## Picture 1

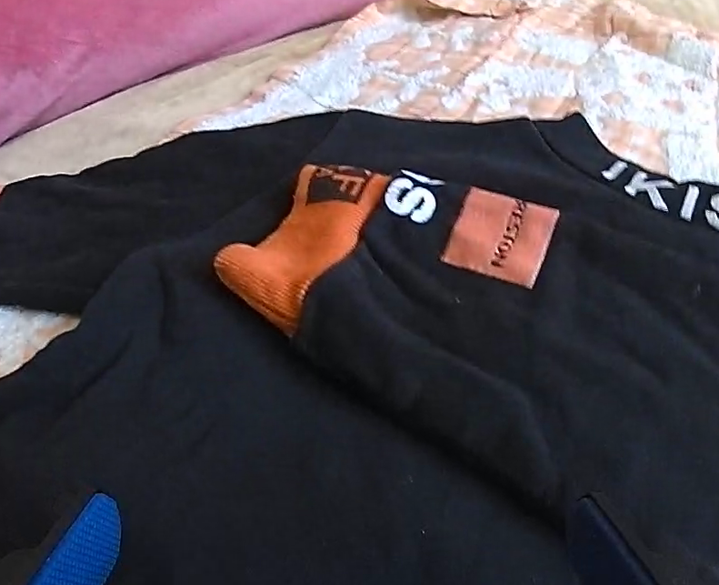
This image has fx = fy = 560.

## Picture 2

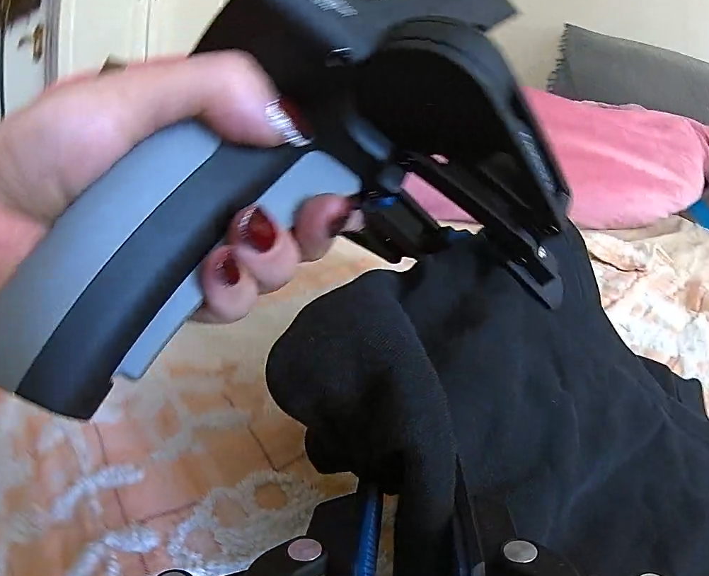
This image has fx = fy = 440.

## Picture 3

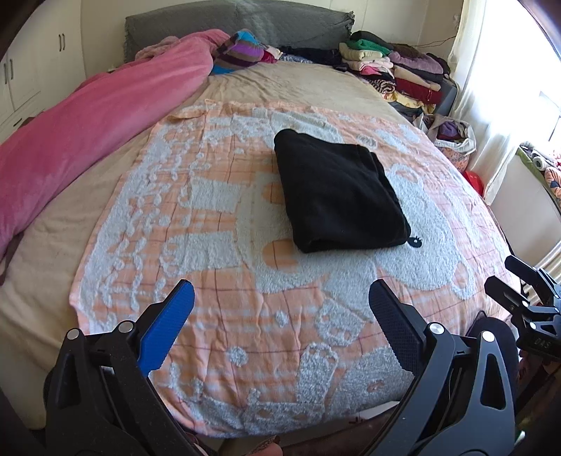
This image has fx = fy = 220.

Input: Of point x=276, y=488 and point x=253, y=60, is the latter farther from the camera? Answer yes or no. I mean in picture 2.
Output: no
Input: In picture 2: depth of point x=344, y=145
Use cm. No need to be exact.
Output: 12 cm
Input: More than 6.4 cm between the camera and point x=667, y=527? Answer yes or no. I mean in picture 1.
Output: yes
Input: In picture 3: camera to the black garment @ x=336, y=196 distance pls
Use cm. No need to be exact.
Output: 29 cm
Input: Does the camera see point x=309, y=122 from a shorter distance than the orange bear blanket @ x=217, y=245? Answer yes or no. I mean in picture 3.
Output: no
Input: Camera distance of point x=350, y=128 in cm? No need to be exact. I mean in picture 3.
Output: 60 cm
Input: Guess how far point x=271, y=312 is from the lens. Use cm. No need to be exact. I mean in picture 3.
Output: 24 cm
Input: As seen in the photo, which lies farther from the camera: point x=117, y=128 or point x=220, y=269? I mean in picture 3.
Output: point x=117, y=128
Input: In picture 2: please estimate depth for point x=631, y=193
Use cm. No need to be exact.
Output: 56 cm
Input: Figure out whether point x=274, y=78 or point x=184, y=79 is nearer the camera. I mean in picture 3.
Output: point x=184, y=79
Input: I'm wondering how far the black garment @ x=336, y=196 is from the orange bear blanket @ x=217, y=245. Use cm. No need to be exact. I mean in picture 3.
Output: 18 cm
